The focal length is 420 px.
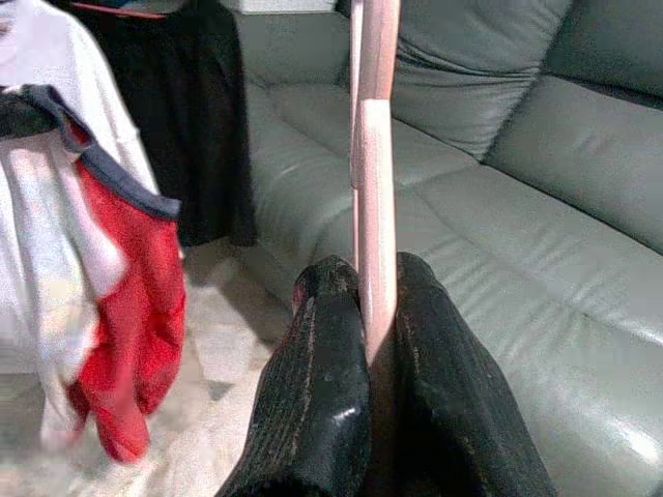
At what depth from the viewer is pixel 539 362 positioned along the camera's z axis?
53.9 cm

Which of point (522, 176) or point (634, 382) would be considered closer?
point (634, 382)

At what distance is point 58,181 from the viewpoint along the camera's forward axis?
1.042 ft

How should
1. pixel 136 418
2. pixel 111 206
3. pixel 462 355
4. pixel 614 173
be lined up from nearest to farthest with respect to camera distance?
pixel 462 355 → pixel 111 206 → pixel 136 418 → pixel 614 173

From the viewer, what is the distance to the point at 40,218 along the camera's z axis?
325 millimetres

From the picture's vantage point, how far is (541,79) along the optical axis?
0.946 metres

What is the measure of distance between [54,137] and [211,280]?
86.1 centimetres

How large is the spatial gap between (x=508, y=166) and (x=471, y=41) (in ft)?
0.981

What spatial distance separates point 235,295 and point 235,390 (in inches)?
10.65

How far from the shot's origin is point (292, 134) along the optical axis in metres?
0.904

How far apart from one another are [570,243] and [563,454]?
40.5cm

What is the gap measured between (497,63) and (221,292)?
2.894 ft

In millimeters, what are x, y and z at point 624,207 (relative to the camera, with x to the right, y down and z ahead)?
(587, -72, 828)

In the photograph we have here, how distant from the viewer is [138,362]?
0.448 metres

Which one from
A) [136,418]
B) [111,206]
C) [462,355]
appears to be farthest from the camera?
[136,418]

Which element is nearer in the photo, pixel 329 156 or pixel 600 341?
pixel 600 341

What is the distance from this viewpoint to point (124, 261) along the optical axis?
0.370m

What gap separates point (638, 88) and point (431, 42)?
17.58 inches

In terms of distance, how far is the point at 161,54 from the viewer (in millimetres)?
671

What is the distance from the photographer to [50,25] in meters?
0.516

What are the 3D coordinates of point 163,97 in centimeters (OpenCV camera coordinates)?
(-28.6, -24.9, 70.9)

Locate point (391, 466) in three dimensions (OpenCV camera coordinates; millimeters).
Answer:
(9, 35, 65)

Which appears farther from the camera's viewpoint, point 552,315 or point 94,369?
point 552,315
